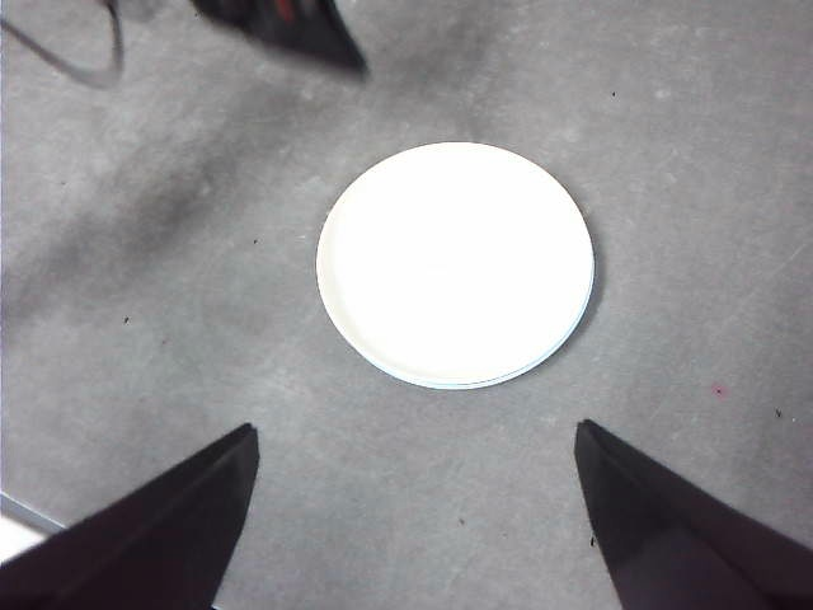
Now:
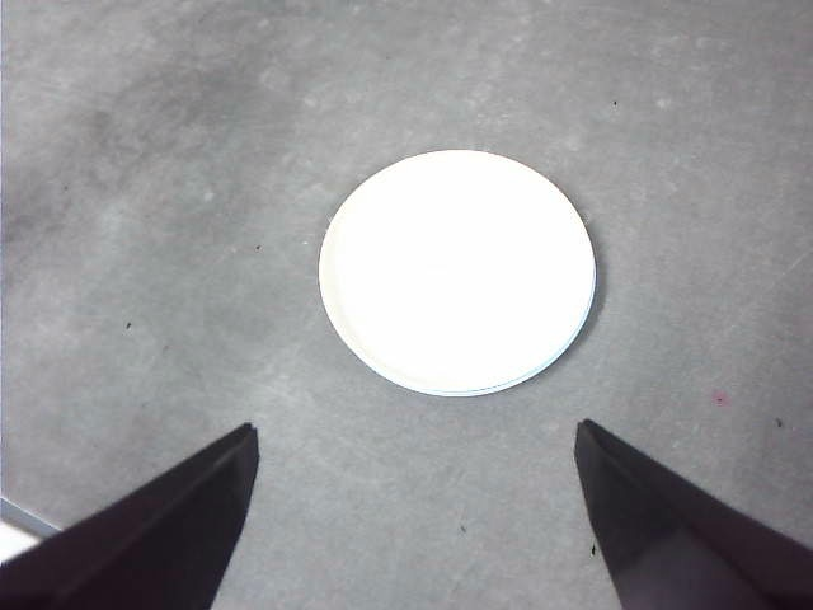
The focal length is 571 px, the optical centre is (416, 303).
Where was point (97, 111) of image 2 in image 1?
[93, 105]
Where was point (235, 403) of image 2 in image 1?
[234, 397]
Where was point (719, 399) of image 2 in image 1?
[718, 391]
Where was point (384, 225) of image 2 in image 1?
[382, 218]
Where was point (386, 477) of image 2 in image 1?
[385, 470]
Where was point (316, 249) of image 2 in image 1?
[314, 242]
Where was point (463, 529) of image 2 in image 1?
[461, 521]
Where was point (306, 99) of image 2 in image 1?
[303, 92]
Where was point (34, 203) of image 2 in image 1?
[31, 198]
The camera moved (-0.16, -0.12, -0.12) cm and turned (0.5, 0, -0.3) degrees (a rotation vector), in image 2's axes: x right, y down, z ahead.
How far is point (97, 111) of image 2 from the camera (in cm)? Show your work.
In image 1: (93, 105)
Lens distortion: small
Corrected for the turn = (93, 105) rotated by (-0.5, 0, 0.3) degrees = (95, 109)
Shift in x = 95 - 97 = -2 px, too small to triangulate
Depth ≈ 59.3 cm
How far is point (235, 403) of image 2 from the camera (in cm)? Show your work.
In image 1: (234, 397)
Lens distortion: small
Corrected for the turn = (234, 397) rotated by (-0.5, 0, 0.3) degrees = (233, 401)
Shift in x = 233 - 235 = -2 px, too small to triangulate
Depth ≈ 43.2 cm
